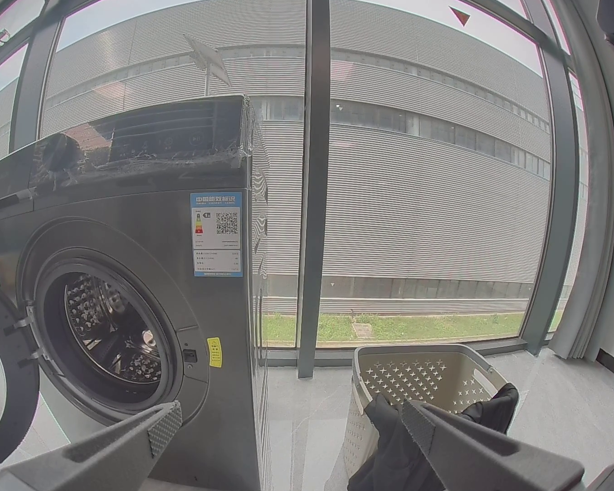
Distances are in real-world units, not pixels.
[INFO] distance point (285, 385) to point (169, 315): 0.739 metres
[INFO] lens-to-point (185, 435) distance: 0.336 metres
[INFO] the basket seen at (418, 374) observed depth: 0.605 metres
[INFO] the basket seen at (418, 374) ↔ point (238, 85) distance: 1.213 metres
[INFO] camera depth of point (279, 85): 0.864 metres
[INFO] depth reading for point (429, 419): 0.069 metres
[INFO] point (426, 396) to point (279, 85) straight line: 1.234 metres
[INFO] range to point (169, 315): 0.310 metres
